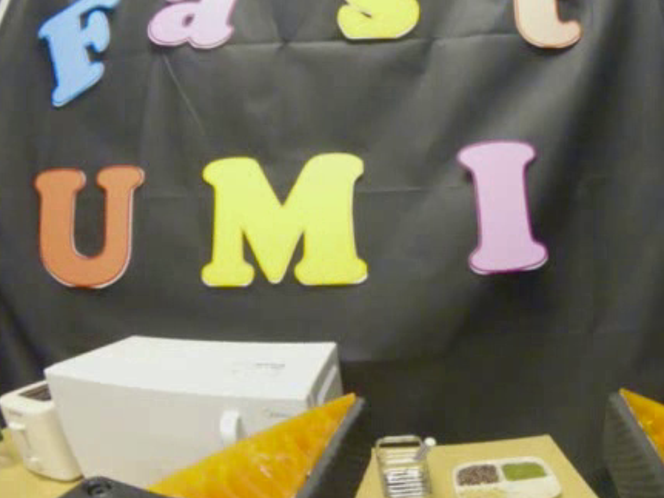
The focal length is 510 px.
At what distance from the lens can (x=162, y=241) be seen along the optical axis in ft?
3.614

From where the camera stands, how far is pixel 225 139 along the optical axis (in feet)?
3.649

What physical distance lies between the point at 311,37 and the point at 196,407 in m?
0.935

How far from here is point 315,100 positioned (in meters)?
1.094

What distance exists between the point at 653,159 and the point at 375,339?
2.496ft

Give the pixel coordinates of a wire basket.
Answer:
(404,466)

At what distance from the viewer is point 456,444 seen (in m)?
1.005

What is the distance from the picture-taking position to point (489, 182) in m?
0.998

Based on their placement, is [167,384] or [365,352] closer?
[167,384]

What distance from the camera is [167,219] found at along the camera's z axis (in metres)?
1.105

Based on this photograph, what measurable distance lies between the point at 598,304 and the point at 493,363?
0.901 feet

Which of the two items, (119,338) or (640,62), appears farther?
(119,338)

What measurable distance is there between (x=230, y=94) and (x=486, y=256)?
721mm

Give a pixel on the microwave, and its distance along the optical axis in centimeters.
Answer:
(185,407), 66.0 centimeters

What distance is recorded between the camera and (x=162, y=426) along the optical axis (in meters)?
0.669

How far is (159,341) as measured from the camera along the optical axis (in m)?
1.030

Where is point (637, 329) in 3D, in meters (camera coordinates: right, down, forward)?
(0.640, 0.213, 0.905)

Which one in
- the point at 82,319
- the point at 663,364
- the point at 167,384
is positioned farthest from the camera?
the point at 82,319

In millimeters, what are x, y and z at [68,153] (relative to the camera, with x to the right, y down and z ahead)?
(-674, -238, 1084)
